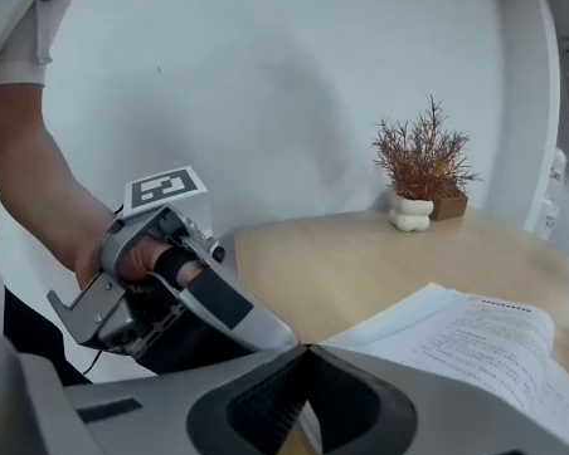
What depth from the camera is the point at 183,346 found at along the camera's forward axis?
12.4 cm

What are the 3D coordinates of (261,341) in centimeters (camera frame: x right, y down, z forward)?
(-1.4, 6.3, 9.5)

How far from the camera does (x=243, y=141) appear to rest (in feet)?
1.42

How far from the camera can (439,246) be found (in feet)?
1.08

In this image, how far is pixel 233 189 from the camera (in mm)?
464

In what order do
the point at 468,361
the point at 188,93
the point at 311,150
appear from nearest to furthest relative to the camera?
the point at 468,361 < the point at 188,93 < the point at 311,150

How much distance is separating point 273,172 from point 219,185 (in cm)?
13.4

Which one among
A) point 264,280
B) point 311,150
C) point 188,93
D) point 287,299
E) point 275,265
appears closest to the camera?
point 287,299

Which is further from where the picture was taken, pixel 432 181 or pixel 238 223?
pixel 238 223

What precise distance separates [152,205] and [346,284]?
24.4 cm

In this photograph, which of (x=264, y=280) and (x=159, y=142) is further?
(x=159, y=142)

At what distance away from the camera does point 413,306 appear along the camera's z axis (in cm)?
19.5

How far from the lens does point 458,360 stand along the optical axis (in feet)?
0.30

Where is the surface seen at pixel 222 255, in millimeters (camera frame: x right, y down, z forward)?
(-62, 27, 186)

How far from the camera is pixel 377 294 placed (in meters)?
0.23

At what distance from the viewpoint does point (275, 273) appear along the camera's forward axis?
296 millimetres

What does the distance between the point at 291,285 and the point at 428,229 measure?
0.40m

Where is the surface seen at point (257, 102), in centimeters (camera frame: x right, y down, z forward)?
(-6.7, -28.8, 40.8)

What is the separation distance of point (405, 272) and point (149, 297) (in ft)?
1.08

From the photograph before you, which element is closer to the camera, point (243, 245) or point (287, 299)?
point (287, 299)

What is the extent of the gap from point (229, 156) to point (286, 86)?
213 millimetres

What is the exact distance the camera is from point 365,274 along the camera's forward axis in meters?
0.27

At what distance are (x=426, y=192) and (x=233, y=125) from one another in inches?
18.03
